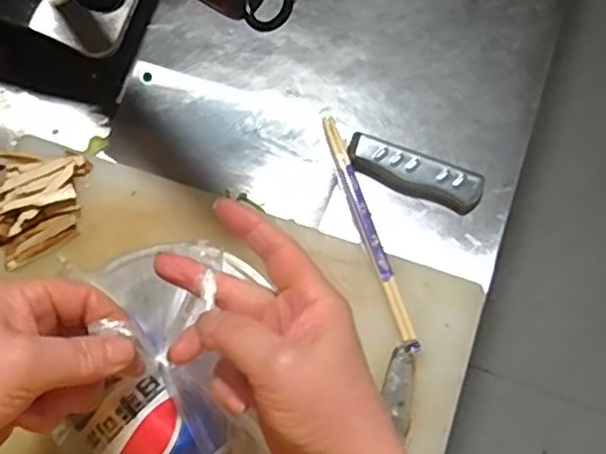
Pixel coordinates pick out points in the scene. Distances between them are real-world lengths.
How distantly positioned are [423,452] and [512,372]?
3.112 feet

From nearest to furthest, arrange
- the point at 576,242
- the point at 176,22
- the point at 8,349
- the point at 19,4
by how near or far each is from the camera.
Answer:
the point at 8,349 → the point at 19,4 → the point at 176,22 → the point at 576,242

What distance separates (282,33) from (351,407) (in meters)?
0.389

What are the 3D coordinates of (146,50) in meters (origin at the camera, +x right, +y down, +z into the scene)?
(-0.139, -0.158, 0.580)

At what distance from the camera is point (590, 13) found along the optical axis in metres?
1.525

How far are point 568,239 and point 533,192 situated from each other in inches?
4.83

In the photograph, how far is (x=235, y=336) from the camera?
307mm

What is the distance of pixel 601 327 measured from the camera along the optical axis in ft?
4.337

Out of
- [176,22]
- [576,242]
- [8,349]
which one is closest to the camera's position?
[8,349]

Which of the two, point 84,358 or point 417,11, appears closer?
point 84,358

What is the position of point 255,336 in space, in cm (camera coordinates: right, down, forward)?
(-2.2, 5.1, 30.3)

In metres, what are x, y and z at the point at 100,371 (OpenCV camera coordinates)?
(-0.094, 0.067, 0.300)

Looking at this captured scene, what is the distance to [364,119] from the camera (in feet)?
1.862

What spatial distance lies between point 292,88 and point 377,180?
4.33 inches

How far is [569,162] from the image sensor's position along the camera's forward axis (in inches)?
58.84

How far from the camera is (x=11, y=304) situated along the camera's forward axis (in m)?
0.292

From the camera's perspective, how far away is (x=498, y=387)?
1358 millimetres

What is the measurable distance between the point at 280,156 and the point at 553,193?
3.512 ft

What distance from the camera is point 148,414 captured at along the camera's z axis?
355mm

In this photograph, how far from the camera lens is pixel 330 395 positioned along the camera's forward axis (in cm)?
28.5

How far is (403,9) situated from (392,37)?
1.20 inches
